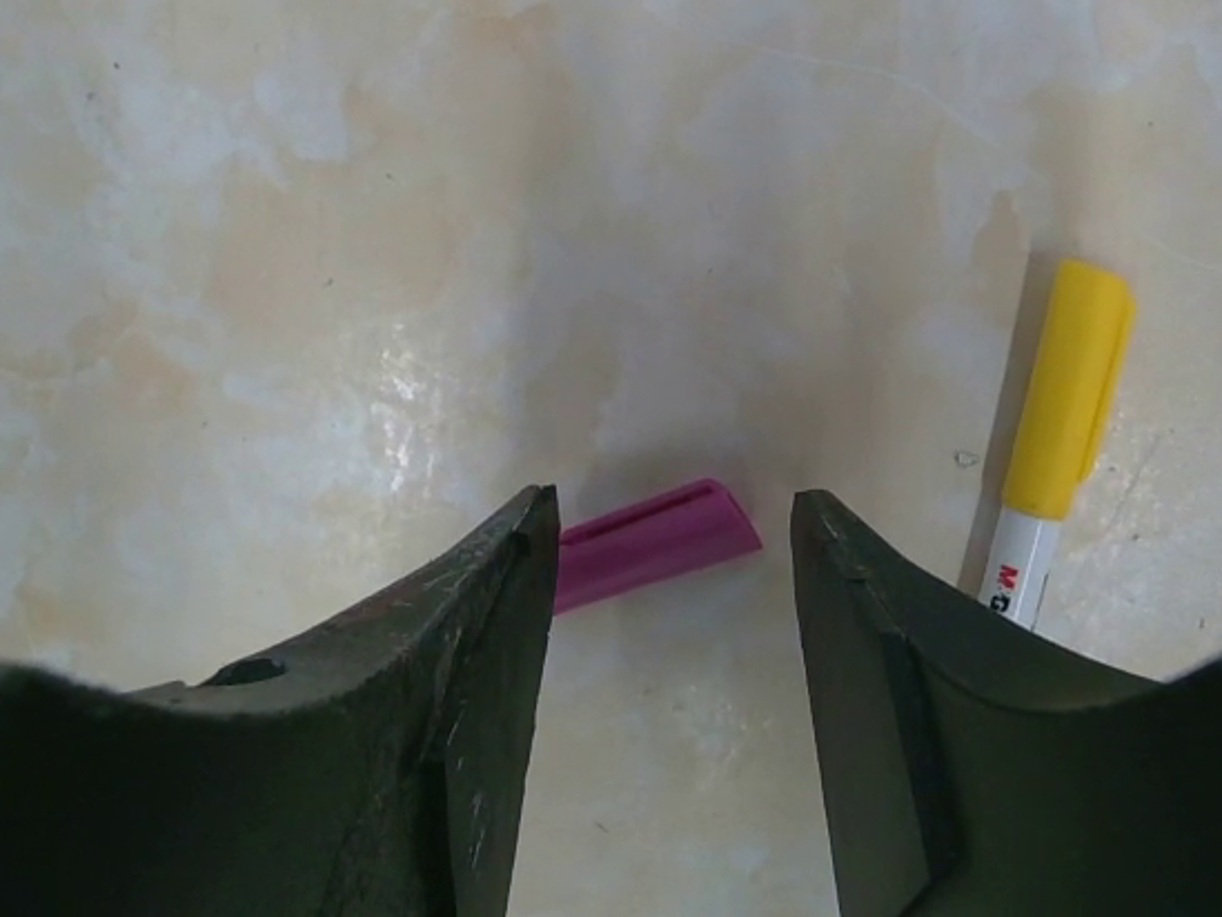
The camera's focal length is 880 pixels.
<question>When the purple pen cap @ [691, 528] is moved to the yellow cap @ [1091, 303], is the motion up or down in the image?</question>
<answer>up</answer>
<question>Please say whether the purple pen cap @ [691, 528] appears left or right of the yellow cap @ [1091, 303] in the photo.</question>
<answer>left</answer>
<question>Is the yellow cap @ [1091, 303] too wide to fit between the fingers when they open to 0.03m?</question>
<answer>no</answer>
